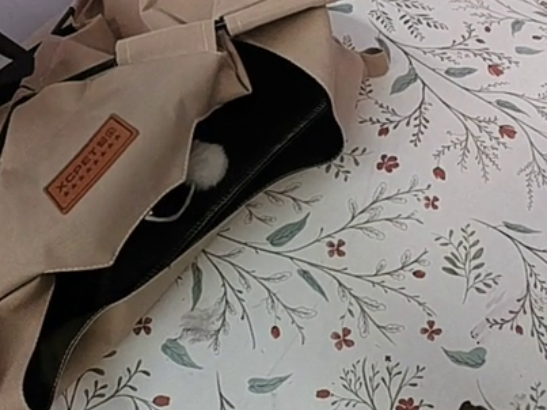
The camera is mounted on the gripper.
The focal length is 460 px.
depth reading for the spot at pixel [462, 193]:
31.2 cm
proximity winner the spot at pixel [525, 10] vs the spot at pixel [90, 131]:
The spot at pixel [90, 131]
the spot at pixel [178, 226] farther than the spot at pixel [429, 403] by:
5.8 cm
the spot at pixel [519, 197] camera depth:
30.1 cm
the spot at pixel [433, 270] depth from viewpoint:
28.4 cm
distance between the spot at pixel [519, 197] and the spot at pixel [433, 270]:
8.9 cm
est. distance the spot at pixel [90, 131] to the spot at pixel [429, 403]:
26.2 cm
